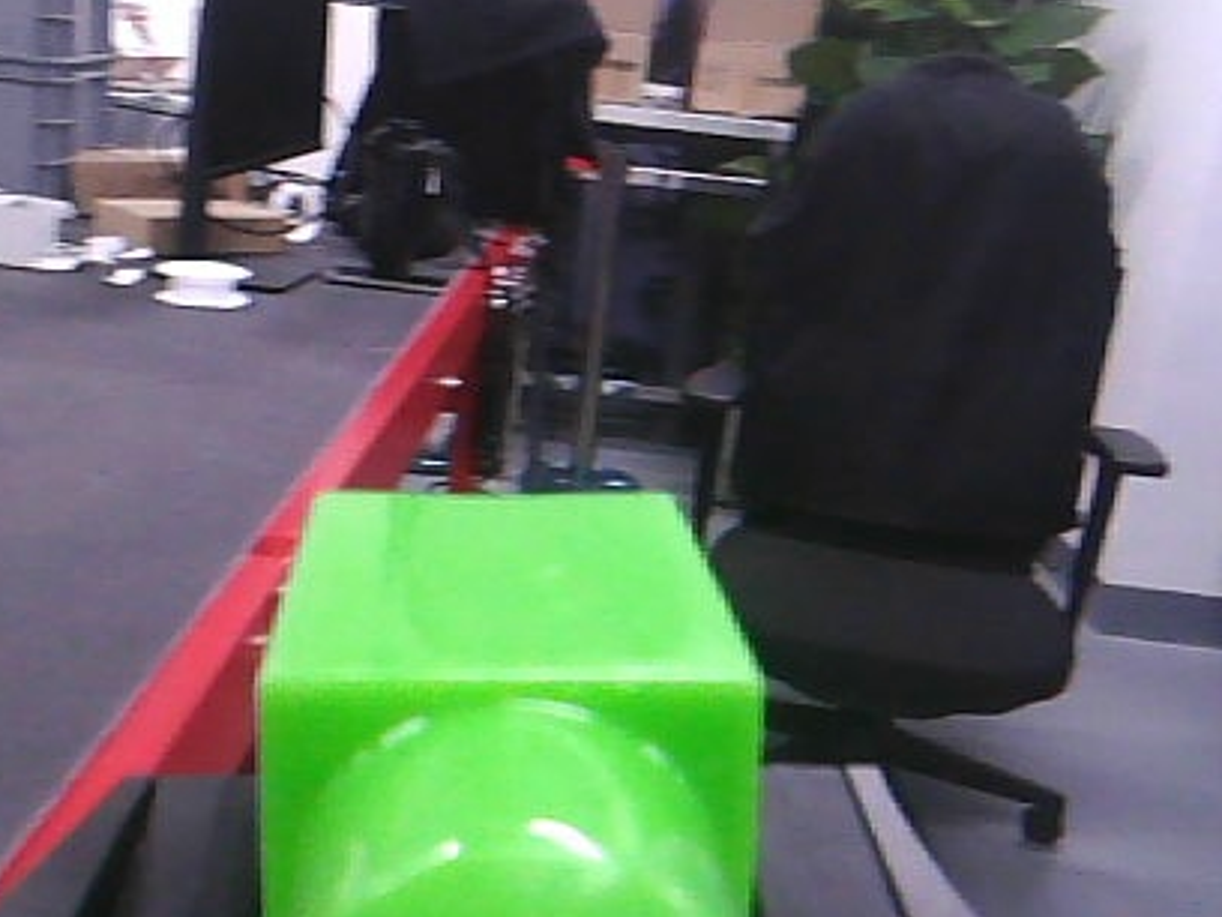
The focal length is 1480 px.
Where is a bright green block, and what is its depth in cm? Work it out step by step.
Location: (510, 681)
Endpoints: (265, 865), (753, 860)
Span in pixels = sqrt((753 - 265)**2 + (865 - 860)**2) = 488 px
True span ~ 2.9 cm
Depth = focal length * true span / span in pixels = 1480 * 2.9 / 488 = 8.8 cm
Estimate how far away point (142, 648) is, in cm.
77.8
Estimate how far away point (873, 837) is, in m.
0.102
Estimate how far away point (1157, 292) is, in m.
3.376
